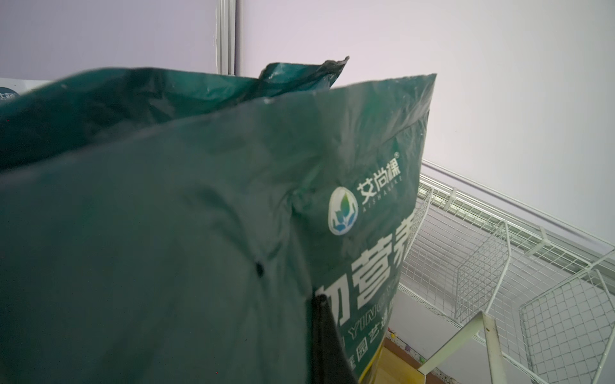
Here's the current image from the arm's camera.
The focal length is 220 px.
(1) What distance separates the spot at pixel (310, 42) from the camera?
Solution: 42.5 cm
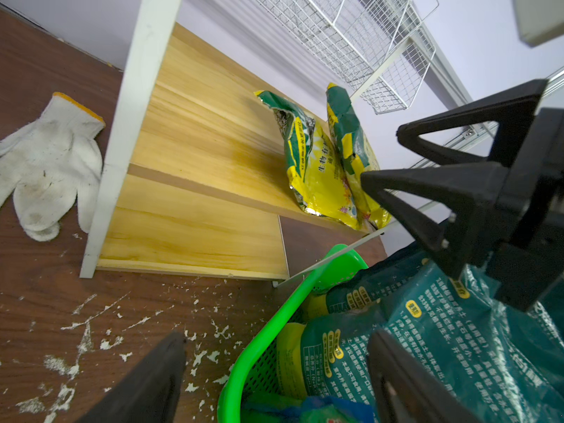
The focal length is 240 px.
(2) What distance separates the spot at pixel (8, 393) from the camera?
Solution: 19.6 cm
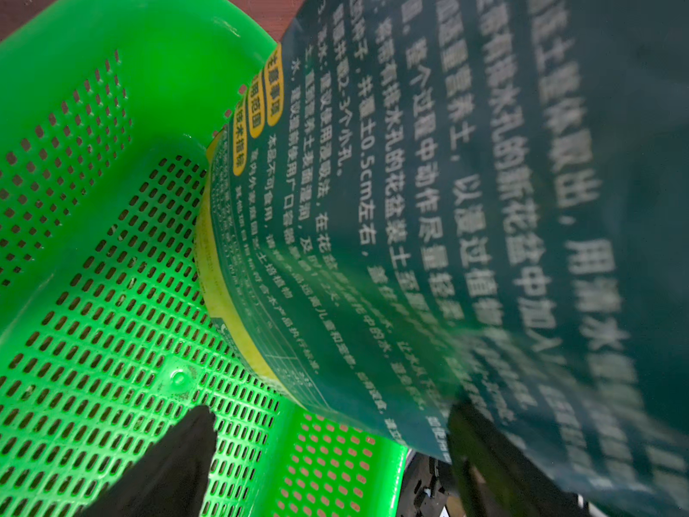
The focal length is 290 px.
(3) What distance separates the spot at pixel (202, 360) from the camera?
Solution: 21.3 cm
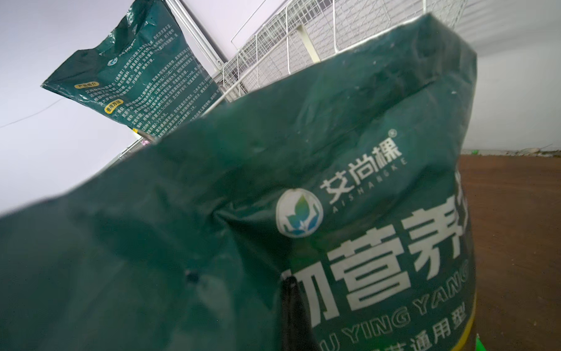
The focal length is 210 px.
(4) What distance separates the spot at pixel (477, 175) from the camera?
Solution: 37.4 cm
